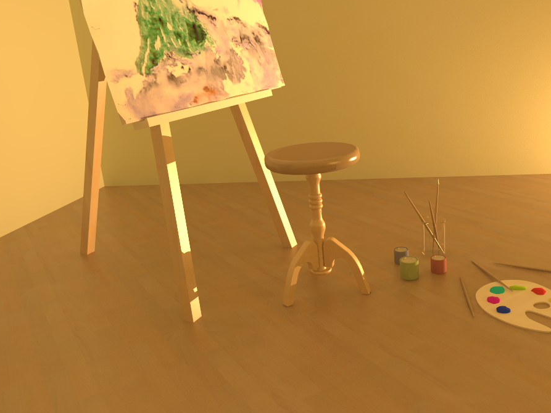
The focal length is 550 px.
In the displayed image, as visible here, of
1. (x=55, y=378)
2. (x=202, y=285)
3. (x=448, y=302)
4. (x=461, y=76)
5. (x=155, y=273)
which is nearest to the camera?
(x=55, y=378)

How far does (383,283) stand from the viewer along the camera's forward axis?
6.99 ft

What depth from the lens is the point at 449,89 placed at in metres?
3.35

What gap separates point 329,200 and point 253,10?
125 cm

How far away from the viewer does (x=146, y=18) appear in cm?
189

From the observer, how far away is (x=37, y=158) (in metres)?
3.52

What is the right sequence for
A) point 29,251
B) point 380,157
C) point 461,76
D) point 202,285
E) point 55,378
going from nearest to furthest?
point 55,378 < point 202,285 < point 29,251 < point 461,76 < point 380,157

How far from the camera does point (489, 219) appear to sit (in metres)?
2.68

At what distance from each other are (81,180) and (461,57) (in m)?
2.70

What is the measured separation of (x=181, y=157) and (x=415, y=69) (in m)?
1.74

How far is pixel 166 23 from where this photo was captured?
6.46 feet

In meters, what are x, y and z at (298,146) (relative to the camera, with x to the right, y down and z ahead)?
(0.09, -0.23, 2.11)

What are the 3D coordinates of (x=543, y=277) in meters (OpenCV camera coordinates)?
(1.01, 0.27, 2.04)

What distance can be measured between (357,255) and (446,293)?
51cm

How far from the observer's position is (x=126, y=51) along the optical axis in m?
1.79

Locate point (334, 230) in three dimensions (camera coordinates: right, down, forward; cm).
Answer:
(30, 12, 276)

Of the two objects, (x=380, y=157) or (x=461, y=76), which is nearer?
(x=461, y=76)

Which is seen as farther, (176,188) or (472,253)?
(472,253)

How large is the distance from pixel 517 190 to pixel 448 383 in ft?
6.33

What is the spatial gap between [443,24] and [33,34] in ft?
8.40

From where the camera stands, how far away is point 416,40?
332cm

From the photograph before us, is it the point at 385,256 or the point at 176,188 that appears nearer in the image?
the point at 176,188

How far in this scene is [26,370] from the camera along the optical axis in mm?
1790
